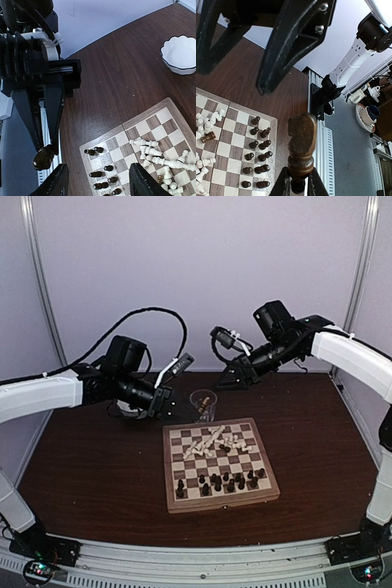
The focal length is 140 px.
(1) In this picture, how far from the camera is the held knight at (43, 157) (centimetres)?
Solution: 10.8
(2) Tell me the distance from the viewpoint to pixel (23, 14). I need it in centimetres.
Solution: 12.0
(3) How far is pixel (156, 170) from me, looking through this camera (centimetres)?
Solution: 26.1
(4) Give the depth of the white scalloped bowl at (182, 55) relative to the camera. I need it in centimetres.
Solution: 36.6
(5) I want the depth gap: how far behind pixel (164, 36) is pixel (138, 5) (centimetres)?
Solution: 9.1
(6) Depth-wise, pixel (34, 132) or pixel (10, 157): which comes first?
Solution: pixel (34, 132)
